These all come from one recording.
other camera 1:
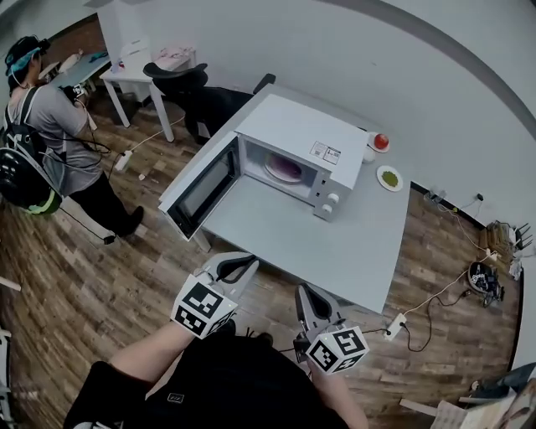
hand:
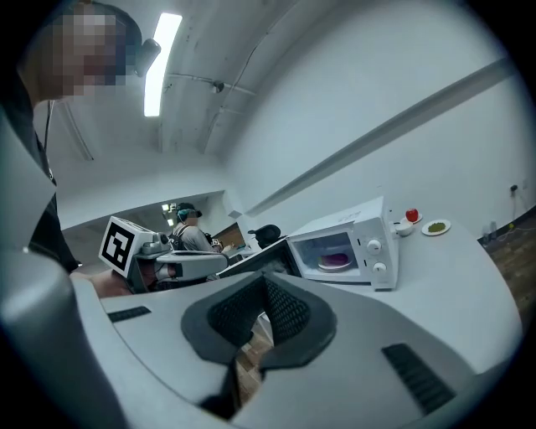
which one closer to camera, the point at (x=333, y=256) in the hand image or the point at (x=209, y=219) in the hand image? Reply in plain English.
That would be the point at (x=333, y=256) in the hand image.
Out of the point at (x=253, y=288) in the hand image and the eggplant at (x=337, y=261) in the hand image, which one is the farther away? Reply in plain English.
The eggplant at (x=337, y=261) in the hand image.
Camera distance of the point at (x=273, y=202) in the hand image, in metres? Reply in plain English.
Estimated at 2.19 metres.
